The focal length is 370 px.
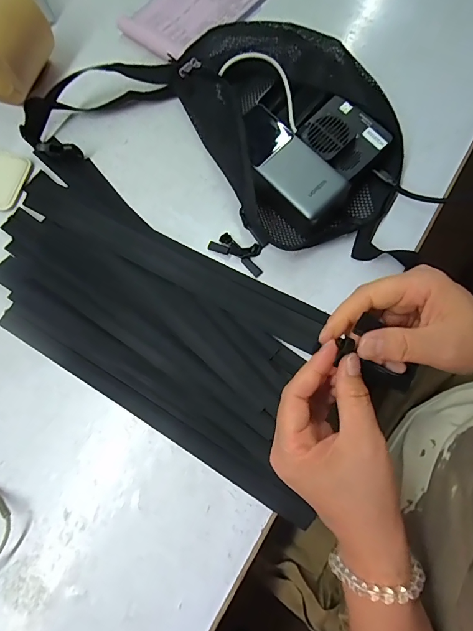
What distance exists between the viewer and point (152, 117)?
0.431m

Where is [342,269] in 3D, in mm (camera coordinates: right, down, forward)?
(107, -47, 379)

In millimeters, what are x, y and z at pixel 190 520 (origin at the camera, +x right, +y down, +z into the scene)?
(-40, 179, 326)

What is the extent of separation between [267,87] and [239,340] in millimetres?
285

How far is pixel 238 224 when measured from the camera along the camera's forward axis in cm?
39.6

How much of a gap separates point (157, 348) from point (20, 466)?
0.538 feet

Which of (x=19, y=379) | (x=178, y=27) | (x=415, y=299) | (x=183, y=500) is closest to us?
(x=415, y=299)

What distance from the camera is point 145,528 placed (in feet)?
1.067

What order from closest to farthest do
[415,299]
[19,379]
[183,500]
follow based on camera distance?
[415,299], [183,500], [19,379]

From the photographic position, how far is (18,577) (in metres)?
0.318

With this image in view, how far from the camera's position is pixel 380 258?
1.223 feet

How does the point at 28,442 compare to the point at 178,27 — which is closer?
the point at 28,442

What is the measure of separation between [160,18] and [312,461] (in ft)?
1.725

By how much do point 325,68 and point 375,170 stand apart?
0.411ft

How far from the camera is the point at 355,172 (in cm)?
36.9

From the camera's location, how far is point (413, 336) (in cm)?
24.1

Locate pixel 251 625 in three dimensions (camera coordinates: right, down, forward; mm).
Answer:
(23, 478, 577)

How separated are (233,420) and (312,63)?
0.378 m

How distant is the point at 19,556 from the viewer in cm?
32.3

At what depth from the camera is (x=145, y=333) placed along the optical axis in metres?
0.359

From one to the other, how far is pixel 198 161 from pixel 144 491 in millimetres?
339

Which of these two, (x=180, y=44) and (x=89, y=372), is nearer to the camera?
(x=89, y=372)

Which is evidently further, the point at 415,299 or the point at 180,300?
the point at 180,300
